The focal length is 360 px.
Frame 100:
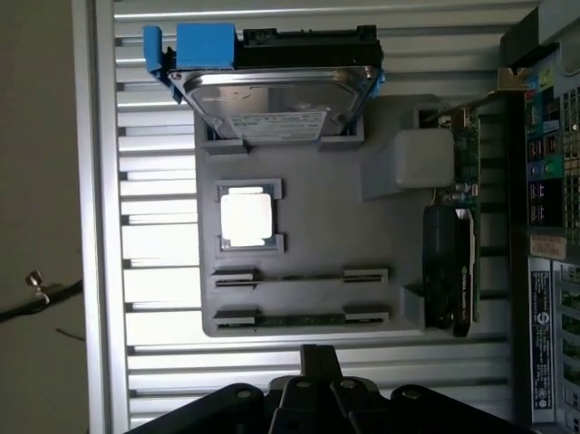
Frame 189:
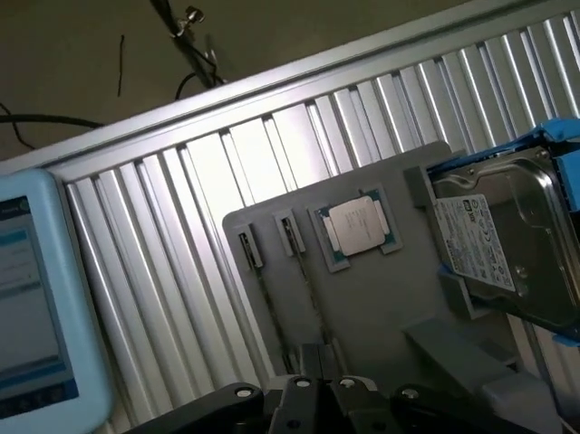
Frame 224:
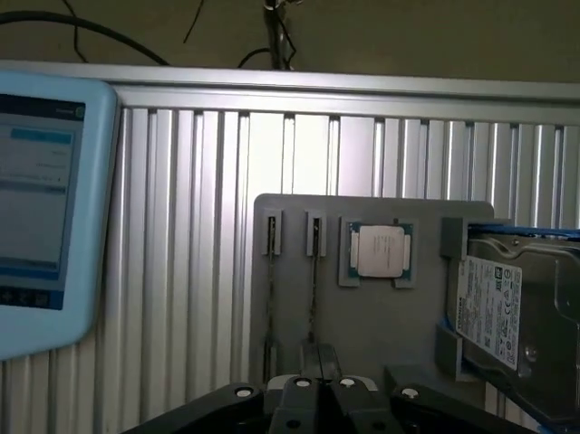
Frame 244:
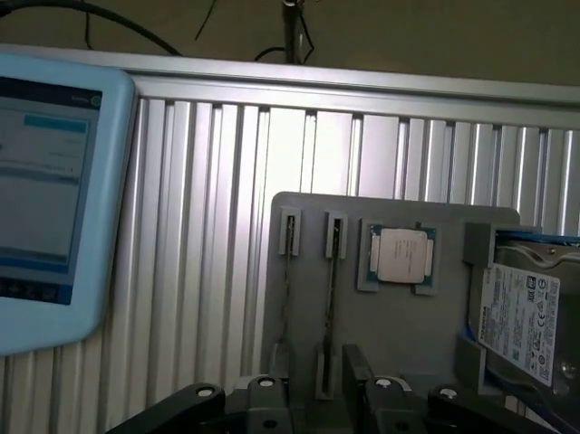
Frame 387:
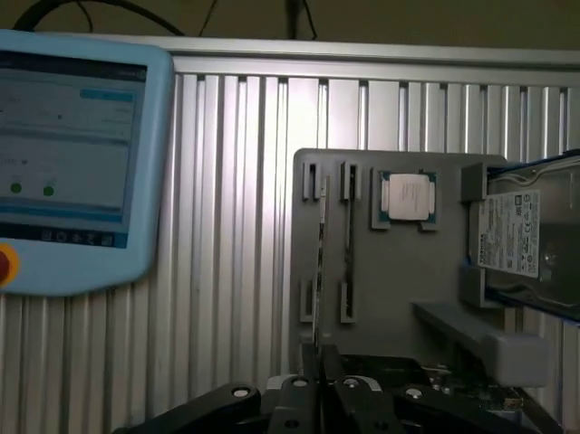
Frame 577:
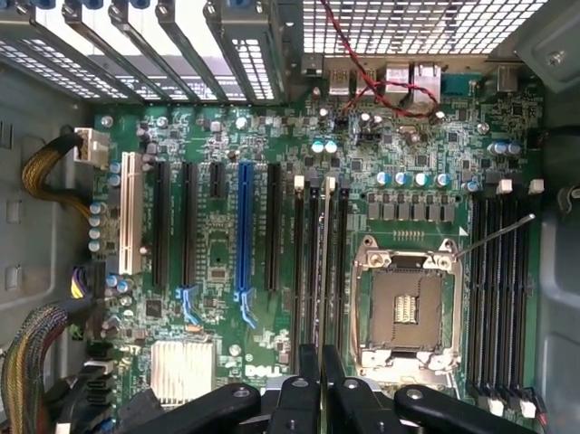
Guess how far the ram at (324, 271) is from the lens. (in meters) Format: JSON {"value_m": 0.252}
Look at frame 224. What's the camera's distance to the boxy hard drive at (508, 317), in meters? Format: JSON {"value_m": 0.219}
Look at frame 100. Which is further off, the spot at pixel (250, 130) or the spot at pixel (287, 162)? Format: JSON {"value": "spot at pixel (287, 162)"}
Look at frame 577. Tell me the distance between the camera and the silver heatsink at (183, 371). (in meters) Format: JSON {"value_m": 0.253}
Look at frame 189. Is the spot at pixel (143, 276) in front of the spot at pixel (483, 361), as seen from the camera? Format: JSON {"value": false}
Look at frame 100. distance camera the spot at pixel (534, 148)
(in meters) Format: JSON {"value_m": 0.292}
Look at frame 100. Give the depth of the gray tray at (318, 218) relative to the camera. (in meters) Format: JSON {"value_m": 0.312}
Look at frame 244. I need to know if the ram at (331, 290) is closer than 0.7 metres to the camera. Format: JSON {"value": true}
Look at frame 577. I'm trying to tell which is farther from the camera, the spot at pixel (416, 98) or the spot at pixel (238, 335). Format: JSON {"value": "spot at pixel (238, 335)"}
